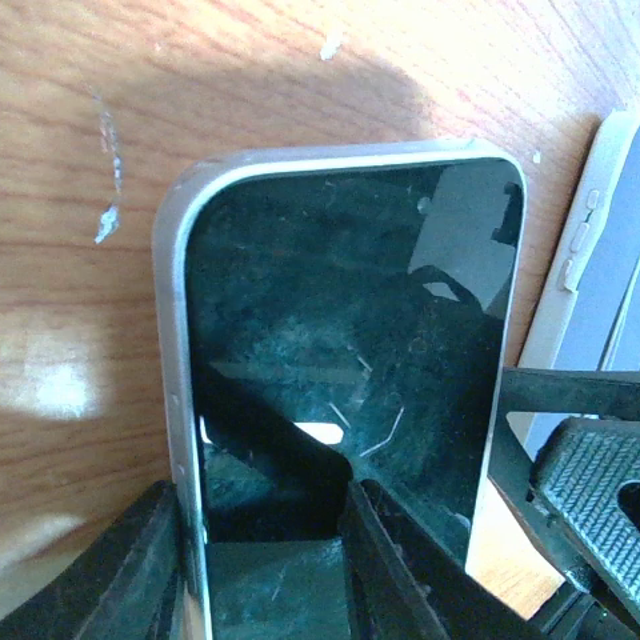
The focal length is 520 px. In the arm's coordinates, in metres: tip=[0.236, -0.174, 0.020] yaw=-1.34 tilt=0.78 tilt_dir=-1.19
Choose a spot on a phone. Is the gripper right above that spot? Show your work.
Phone: pixel (343, 307)
Going straight down, the gripper lands at: (265, 512)
Error right in the image ≈ 0.010 m
Error up in the image ≈ 0.039 m
Image right, in the arm's axes = (cos(yaw), sin(yaw)) = (cos(-1.34), sin(-1.34)) = (0.229, -0.973)
Image up, in the arm's axes = (-sin(yaw), cos(yaw)) = (0.973, 0.229)
Move = error right · image right + error up · image up = 0.010 · (0.229, -0.973) + 0.039 · (0.973, 0.229) = (0.040, -0.001) m
Target = tip + move = (0.236, -0.174) + (0.040, -0.001) = (0.276, -0.175) m
Length of the move = √(0.040² + (-0.001)²) = 0.040 m
Lined up (within 0.02 m)? 0.040 ≥ 0.02, so no
